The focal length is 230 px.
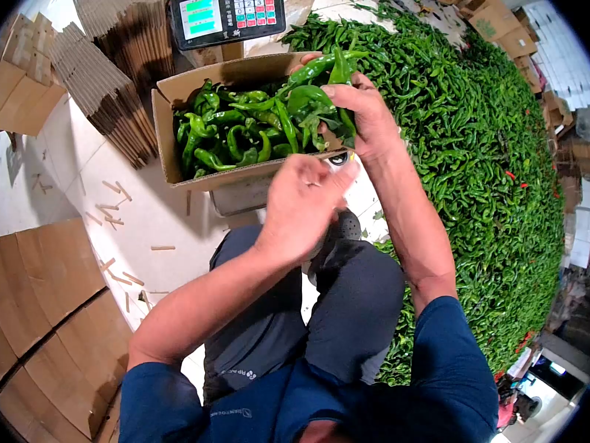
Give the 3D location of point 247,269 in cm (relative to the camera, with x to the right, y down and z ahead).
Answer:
(-4.7, 4.7, 21.8)

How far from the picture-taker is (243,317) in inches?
11.72

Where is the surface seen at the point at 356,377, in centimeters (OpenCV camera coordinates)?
(11.1, 27.2, 31.6)

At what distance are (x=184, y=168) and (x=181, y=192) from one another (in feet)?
1.086

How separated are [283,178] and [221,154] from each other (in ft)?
0.714

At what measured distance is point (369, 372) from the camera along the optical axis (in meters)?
0.312

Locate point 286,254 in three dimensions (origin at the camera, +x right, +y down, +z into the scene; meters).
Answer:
(-0.008, 0.031, 0.210)

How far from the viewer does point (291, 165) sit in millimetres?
240

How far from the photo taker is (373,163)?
0.272 m

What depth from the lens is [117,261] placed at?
2.028ft

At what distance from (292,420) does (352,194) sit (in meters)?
0.692

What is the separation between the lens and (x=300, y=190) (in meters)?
0.225

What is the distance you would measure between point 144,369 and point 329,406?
224 millimetres

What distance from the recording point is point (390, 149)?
25.1 centimetres

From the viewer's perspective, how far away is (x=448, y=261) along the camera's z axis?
0.281 meters

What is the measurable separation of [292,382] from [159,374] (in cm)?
17.5

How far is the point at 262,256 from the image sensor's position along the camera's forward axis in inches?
8.44
